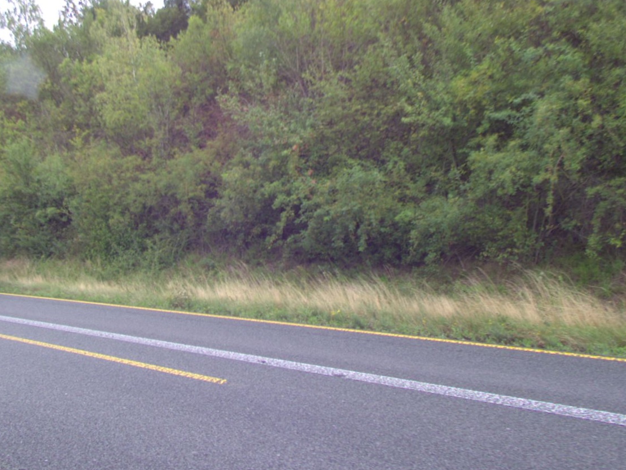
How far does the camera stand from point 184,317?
10.5 metres

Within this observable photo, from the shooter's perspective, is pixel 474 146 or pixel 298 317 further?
pixel 474 146

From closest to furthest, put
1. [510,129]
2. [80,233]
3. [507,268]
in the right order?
[507,268] → [510,129] → [80,233]

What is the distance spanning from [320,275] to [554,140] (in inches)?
234

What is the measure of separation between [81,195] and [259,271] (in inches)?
421

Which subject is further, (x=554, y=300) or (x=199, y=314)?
(x=199, y=314)

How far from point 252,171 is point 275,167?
0.91 m

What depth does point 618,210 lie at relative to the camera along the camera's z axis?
11458 millimetres

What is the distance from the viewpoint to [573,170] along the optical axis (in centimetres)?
1119

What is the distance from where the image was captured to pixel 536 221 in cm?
1246

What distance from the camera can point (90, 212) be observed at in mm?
18627

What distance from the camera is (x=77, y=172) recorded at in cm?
2018

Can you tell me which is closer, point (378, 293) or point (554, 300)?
point (554, 300)

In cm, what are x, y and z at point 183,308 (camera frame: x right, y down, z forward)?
(-284, 157, 1208)

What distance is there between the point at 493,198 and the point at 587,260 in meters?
2.28

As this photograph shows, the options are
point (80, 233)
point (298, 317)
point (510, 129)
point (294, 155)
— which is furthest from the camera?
point (80, 233)

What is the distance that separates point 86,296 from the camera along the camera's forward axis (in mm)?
13791

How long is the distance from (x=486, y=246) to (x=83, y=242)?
43.4 feet

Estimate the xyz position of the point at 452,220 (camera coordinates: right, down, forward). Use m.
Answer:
(2.60, -0.28, 11.41)

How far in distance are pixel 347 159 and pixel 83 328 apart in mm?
8098

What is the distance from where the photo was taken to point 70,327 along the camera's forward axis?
9.18 meters

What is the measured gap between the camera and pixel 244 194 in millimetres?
15406

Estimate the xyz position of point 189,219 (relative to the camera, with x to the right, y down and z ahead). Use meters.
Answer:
(-3.74, -0.46, 16.76)
